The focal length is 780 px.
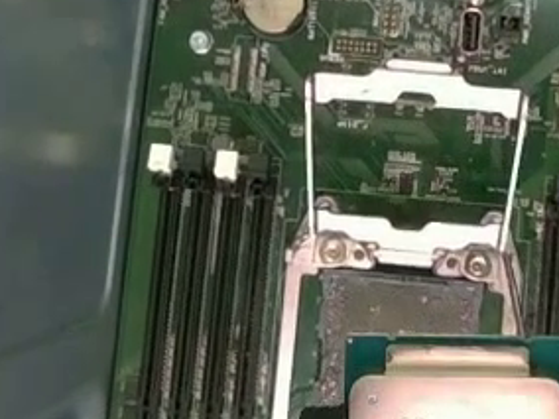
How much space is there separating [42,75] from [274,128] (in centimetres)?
8.0

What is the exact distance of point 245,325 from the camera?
259 mm

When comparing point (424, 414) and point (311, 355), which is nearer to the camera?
point (424, 414)

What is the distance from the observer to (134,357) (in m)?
0.27

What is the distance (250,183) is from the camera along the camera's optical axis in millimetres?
250

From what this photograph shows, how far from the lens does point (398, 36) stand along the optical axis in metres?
0.25

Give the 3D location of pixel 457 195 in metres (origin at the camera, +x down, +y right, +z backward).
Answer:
(-0.004, 0.058, -0.250)

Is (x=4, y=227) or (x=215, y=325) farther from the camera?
(x=215, y=325)

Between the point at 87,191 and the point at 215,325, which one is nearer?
the point at 87,191

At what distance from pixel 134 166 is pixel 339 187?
0.223 feet

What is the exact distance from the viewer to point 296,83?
0.847 ft

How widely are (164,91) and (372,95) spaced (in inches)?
2.75

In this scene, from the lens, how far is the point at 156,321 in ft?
0.87

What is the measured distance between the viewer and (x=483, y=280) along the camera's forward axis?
243mm

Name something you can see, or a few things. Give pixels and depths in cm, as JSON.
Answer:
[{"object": "cpu cover", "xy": [416, 85], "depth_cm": 24.8}]

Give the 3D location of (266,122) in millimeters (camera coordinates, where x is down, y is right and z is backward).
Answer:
(-29, -4, -260)

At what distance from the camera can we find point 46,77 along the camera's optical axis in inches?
8.11

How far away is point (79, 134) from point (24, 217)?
0.108 feet
